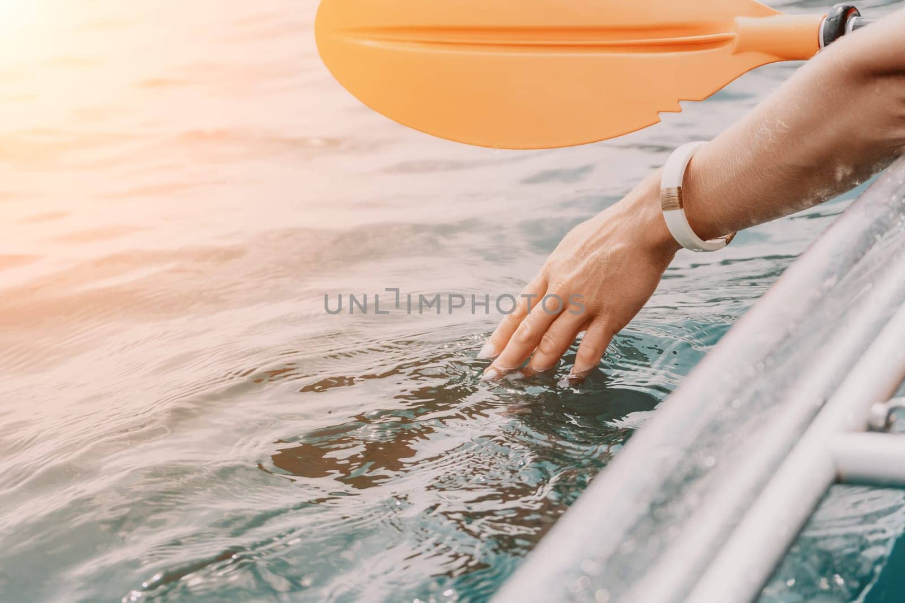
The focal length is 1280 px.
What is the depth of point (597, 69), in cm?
122.0
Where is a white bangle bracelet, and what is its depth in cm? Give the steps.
Position in the image: (676, 202)
Edges: (672, 151), (695, 250)
Apparent size = sqrt((695 - 672)^2 + (250 - 151)^2) = 102 px
Physical size: about 6.6 cm
Depth = focal length * physical size / apparent size = 1280 * 6.6 / 102 = 82.8 cm
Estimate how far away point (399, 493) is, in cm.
81.2
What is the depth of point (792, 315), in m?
0.594
